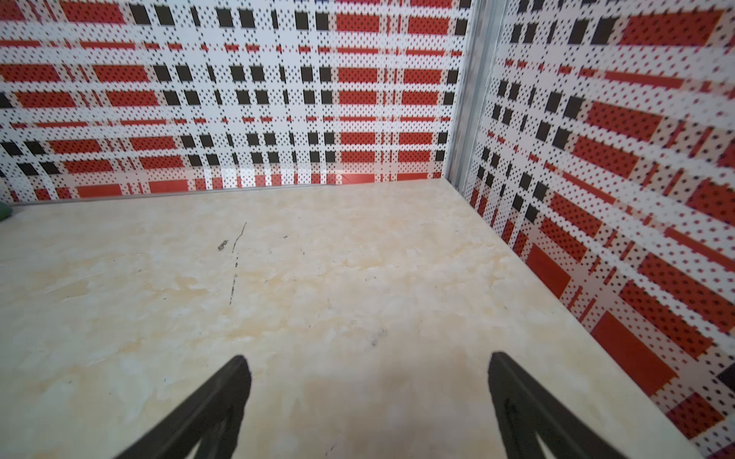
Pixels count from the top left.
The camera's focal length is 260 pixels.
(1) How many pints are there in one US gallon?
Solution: There are eight pints in one US gallon.
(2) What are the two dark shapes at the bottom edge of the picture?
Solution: The gripper's fingers
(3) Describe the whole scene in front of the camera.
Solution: A pale, cream-coloured surface with faint marbling and a few dark marks stretches across the view, with nothing sitting in the middle of it. Perforated panels patterned in red, white and black stand along the back and the right side. Two dark gripper fingers poke in from the bottom, and a bit of something dark green shows at the left edge.
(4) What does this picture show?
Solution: It shows a mostly bare, light-coloured tabletop bordered by patterned perforated panels, seen from just behind a gripper's two dark fingers.
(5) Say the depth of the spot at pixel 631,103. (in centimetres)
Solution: 24.5
